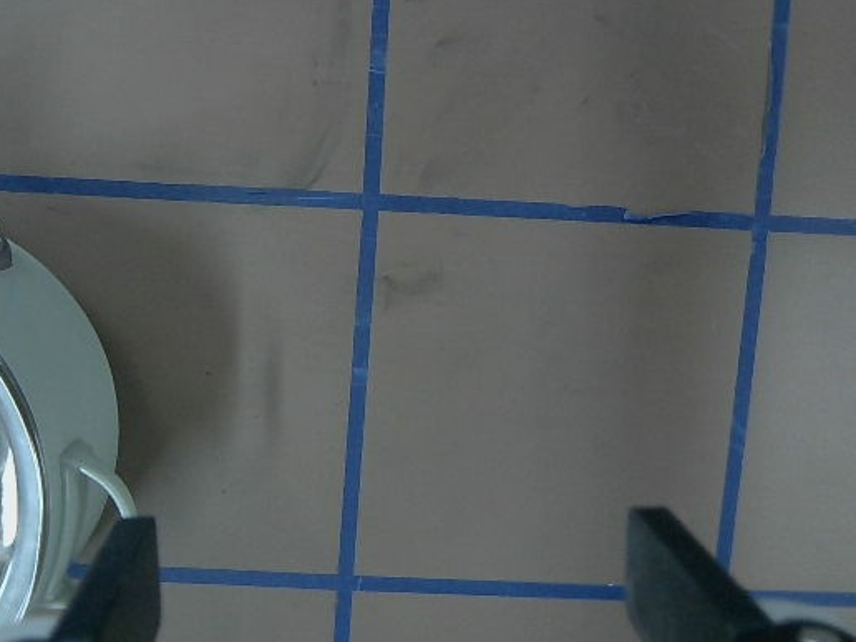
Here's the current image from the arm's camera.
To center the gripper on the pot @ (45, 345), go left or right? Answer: Left.
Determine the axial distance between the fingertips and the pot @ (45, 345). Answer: 8 inches.
